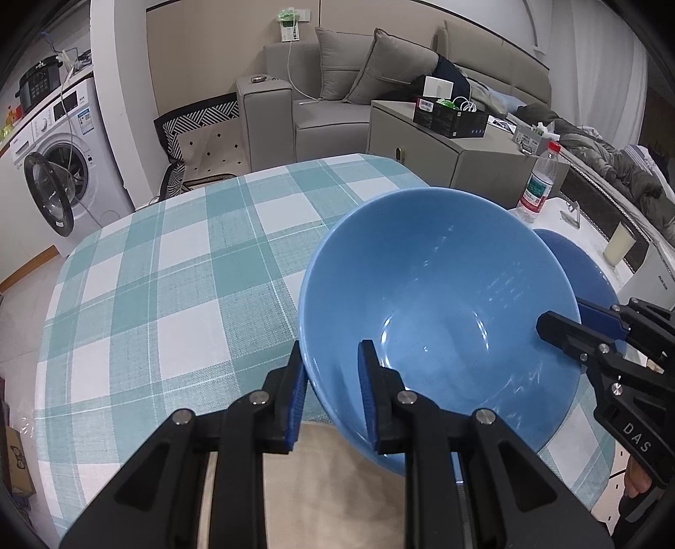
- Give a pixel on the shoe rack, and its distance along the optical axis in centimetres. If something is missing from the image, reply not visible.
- not visible
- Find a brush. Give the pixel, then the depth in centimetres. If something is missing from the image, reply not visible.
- not visible
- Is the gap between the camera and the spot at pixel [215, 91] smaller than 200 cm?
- Yes.
